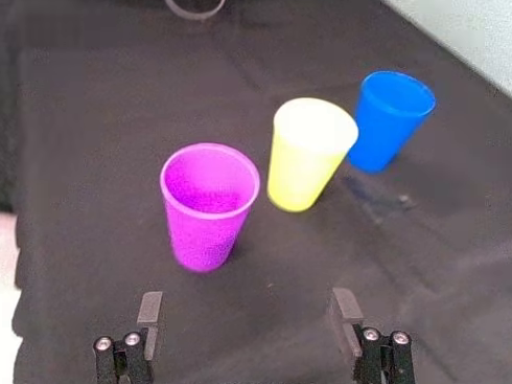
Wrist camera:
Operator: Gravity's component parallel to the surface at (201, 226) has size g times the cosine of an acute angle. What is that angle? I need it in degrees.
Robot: about 9 degrees
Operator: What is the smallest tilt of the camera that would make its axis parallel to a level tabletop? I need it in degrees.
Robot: about 48 degrees
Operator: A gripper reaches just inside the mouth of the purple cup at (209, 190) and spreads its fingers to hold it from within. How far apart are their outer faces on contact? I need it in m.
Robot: about 0.06 m
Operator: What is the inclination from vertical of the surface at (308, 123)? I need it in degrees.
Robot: about 62 degrees
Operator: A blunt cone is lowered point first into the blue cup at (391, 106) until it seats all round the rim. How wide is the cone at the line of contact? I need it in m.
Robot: about 0.06 m
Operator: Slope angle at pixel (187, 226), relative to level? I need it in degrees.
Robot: about 81 degrees
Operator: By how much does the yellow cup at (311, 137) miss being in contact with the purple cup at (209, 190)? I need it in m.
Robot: about 0.04 m
